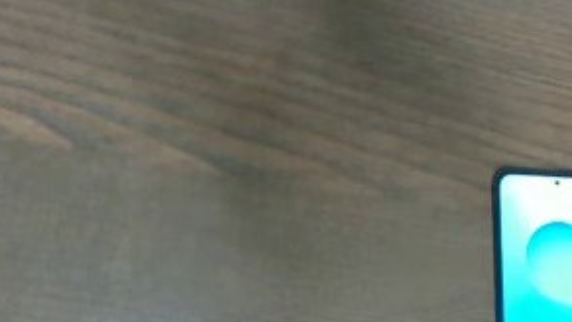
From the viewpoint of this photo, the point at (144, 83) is 35.6 cm away.
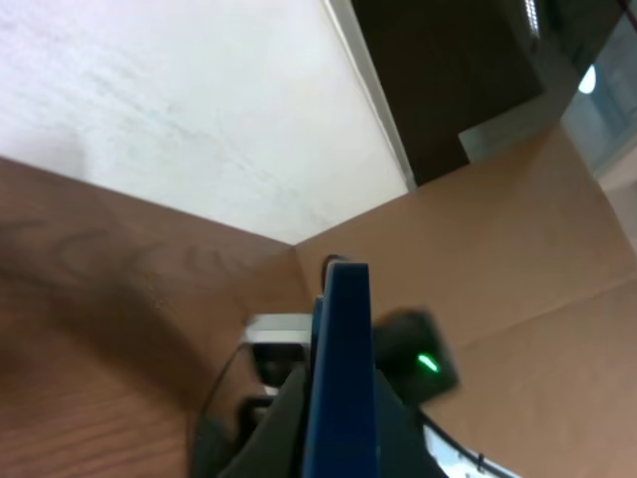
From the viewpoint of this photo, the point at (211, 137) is 53.6 cm away.
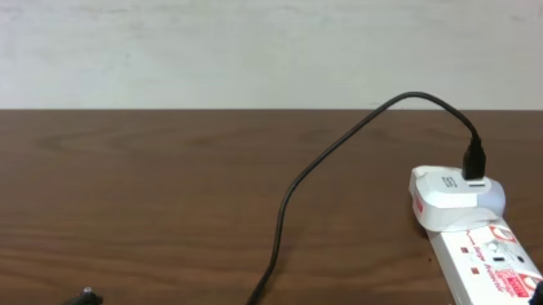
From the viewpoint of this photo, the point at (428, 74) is 57.8 cm away.
